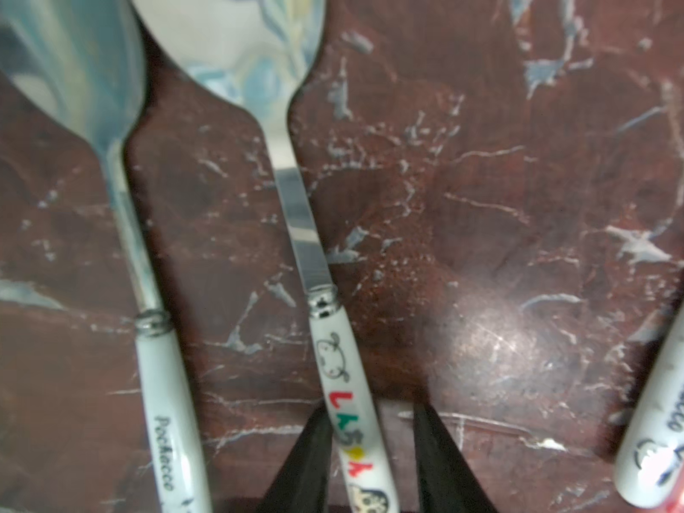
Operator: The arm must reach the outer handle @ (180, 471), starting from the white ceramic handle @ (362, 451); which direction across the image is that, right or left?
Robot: left
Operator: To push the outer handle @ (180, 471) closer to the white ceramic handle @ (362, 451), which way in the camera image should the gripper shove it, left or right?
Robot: right
